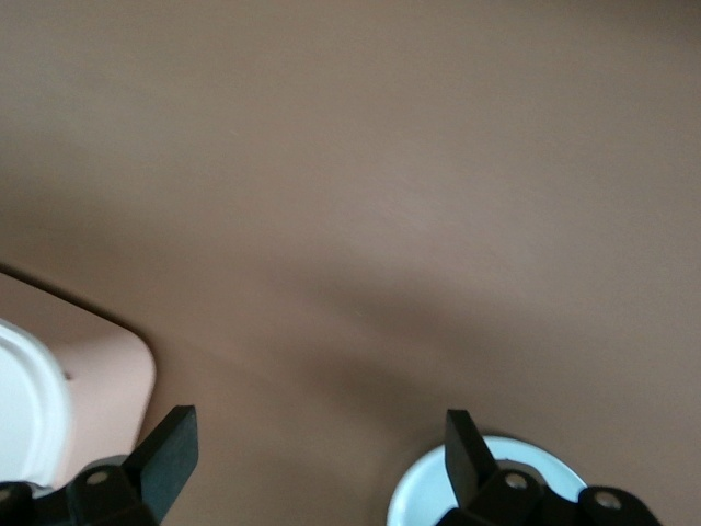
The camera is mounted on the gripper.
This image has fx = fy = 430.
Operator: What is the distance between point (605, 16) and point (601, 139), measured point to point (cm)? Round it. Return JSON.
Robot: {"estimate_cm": 10}
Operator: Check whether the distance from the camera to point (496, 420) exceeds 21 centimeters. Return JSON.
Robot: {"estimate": true}
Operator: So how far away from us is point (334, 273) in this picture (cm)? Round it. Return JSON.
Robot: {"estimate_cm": 40}
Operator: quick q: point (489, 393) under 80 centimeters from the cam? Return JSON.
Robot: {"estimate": true}
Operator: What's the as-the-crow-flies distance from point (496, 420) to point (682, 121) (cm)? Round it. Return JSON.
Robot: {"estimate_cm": 29}
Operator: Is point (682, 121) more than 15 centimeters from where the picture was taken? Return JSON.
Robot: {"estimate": true}
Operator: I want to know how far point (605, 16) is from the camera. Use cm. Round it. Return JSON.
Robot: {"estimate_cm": 35}
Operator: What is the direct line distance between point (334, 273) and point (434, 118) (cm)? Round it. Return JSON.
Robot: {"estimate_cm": 17}
